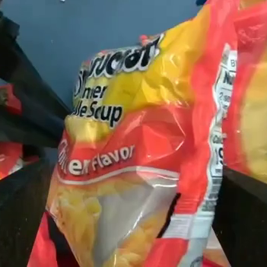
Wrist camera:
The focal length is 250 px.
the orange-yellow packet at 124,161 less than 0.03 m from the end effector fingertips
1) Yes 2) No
1
